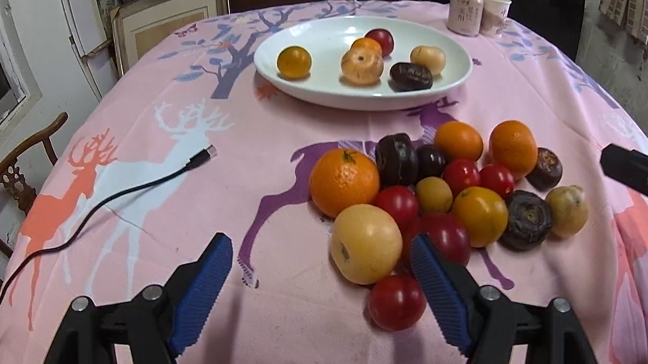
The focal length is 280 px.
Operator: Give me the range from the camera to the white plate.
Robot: It's roughly 374 mm from the lens.
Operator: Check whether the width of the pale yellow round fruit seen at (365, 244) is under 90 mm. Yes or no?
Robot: Yes
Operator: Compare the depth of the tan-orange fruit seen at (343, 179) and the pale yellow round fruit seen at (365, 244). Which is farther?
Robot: Looks like the tan-orange fruit.
